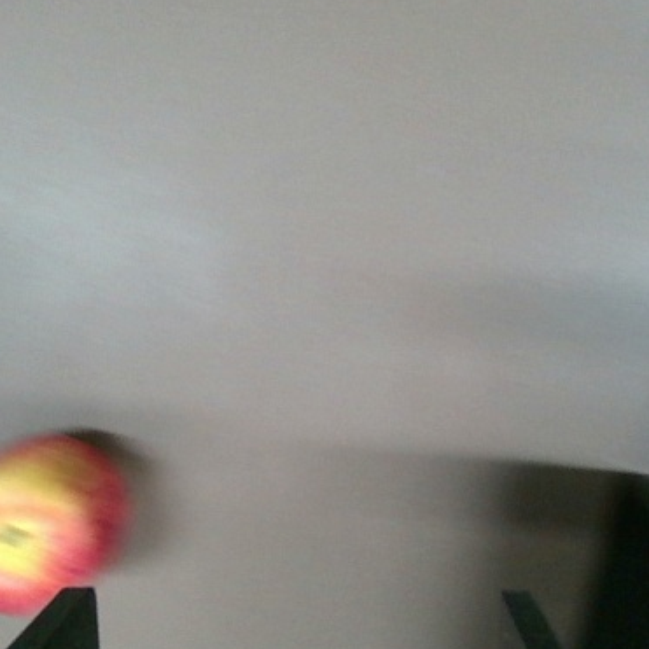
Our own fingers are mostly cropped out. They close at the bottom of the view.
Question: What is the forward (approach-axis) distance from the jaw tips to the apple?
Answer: 107 millimeters

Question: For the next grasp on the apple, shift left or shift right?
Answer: left

